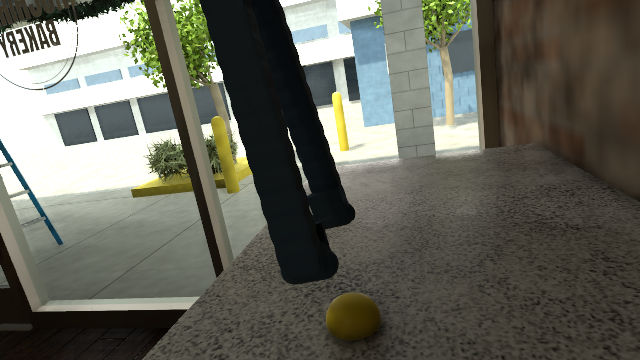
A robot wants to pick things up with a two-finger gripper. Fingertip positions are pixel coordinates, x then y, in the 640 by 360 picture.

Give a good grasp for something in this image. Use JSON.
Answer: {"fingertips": [[324, 340], [379, 304]]}

